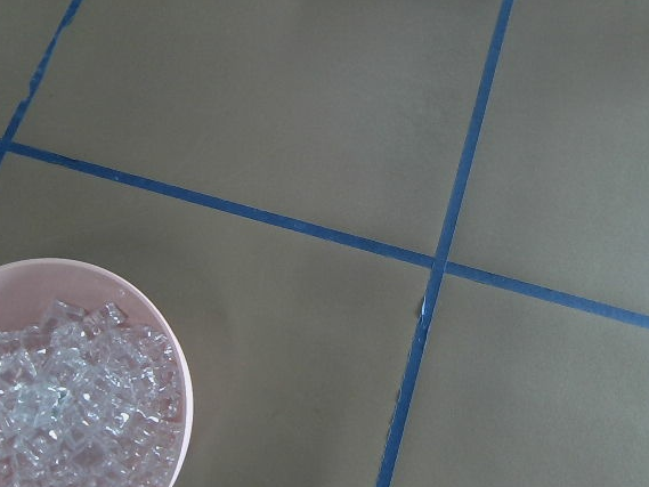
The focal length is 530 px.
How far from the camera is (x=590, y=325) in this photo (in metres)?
0.414

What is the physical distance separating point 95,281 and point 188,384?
0.099 metres

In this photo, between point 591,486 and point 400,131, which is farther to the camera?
point 400,131

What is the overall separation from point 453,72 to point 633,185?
7.24 inches

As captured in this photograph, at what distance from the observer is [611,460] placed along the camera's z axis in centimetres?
38.7

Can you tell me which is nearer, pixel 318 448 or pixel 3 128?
pixel 318 448

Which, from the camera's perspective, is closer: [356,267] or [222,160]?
[356,267]

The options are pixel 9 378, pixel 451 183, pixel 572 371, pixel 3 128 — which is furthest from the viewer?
pixel 3 128

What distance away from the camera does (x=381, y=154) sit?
0.463m

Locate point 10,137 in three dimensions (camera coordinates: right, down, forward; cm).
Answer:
(-28.5, -9.7, 48.5)

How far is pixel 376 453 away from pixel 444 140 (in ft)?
0.874

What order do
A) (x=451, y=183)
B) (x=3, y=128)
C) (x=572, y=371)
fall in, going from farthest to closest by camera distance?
(x=3, y=128), (x=451, y=183), (x=572, y=371)

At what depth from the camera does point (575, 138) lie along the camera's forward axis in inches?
18.06

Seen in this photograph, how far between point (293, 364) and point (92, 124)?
0.284m

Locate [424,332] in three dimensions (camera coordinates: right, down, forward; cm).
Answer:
(8.0, 7.1, 41.9)

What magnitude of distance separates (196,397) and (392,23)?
14.87 inches

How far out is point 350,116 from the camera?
0.475 metres

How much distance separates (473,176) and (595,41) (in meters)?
0.179

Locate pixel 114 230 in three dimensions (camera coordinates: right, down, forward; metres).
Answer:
(-0.180, -0.011, 0.455)

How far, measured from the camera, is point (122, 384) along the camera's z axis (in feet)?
1.236

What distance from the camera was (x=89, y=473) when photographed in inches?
14.31

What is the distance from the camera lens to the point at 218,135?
0.475m

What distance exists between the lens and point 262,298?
433 millimetres
